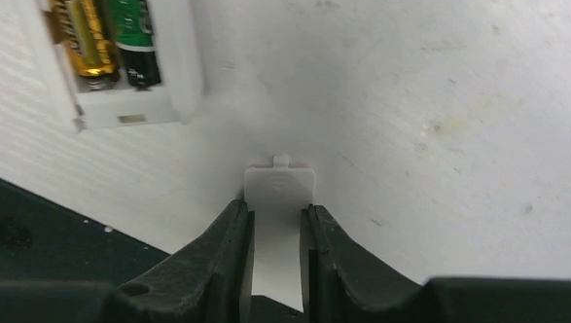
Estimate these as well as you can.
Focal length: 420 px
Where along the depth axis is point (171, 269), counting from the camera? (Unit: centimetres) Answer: 8.5 centimetres
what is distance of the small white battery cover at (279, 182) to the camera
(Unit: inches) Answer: 5.7 inches
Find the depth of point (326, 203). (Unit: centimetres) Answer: 15.2 centimetres
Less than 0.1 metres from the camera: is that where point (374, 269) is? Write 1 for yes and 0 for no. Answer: 1
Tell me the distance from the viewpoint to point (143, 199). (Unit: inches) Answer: 5.8 inches
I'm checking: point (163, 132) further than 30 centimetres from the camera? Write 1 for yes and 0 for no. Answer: 0
